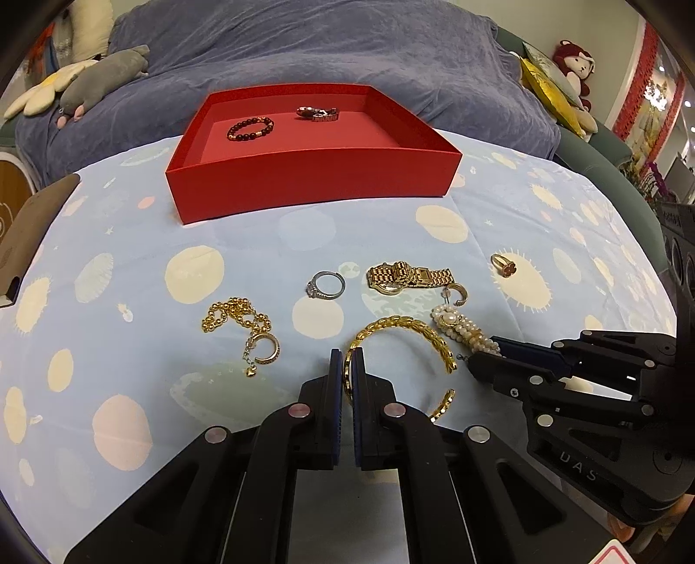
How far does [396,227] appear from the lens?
0.676 ft

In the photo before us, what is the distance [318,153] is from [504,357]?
0.591 feet

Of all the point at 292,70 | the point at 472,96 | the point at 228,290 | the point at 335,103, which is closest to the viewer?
the point at 228,290

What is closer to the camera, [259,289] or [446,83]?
[259,289]

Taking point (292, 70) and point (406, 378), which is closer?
point (406, 378)

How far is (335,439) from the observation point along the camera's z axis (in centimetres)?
7.0

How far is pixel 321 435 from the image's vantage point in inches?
2.82

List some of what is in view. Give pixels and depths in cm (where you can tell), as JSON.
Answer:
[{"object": "dark bead bracelet", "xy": [251, 129]}, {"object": "silver ring", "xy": [327, 285]}, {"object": "spotted cloth", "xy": [130, 269], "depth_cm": 15.2}, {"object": "gold chain", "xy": [237, 315]}, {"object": "gold watch", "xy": [408, 278], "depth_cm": 17.3}, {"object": "gold bangle", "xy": [402, 343]}]

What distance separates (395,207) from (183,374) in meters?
0.202

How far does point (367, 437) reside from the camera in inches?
2.79

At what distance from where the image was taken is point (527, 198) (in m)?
0.286

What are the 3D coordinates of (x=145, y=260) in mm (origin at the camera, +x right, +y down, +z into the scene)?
(-152, -23, 158)

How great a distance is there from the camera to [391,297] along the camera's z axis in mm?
168

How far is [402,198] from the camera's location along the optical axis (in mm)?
230

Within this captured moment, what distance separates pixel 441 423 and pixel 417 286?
8.9 cm

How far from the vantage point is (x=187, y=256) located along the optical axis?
16.5cm

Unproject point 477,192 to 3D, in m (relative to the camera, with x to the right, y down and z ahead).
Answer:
(0.142, -0.109, 0.260)

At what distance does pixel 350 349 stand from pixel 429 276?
0.249 ft
